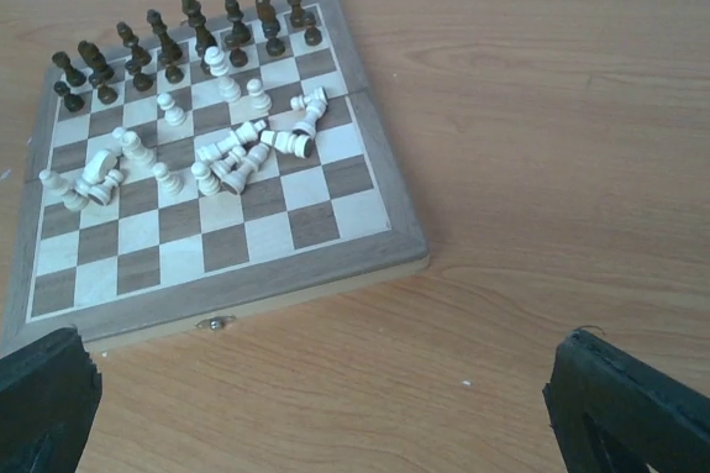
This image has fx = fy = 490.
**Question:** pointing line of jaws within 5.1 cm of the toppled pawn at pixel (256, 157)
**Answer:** Nope.

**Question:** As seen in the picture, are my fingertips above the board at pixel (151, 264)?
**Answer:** Nope.

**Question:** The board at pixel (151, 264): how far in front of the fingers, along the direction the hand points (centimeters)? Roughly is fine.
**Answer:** 20 cm.

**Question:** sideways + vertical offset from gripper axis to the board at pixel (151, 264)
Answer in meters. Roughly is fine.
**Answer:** 0.12 m left / 0.12 m down.

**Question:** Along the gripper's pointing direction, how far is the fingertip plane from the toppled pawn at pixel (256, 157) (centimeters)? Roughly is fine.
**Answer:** 25 cm.

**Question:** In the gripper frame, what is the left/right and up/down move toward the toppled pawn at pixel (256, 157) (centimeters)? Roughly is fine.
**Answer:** 5 cm left / 6 cm down.

